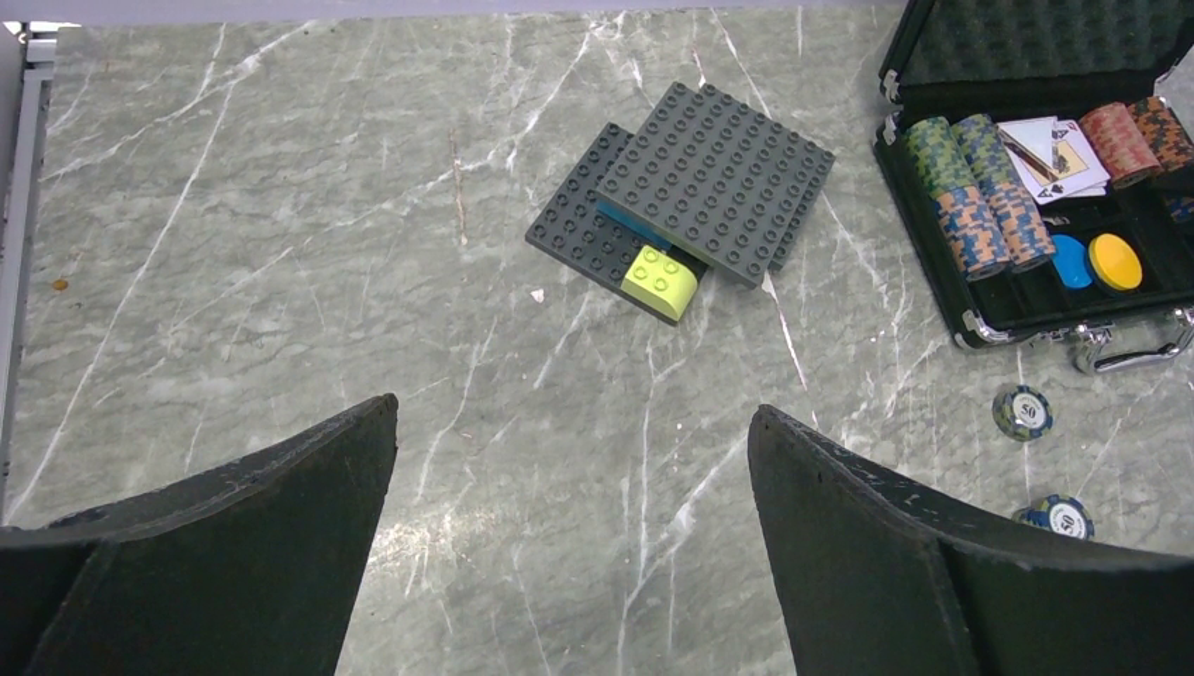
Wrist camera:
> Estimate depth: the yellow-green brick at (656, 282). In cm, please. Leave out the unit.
42.2
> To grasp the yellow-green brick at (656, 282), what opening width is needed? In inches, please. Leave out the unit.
1.9
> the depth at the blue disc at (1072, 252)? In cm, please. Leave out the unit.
50.6
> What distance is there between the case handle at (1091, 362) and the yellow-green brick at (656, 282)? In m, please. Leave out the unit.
0.363
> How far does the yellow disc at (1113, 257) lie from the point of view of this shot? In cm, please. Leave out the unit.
50.1
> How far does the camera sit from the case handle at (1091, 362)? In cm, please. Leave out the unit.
47.9
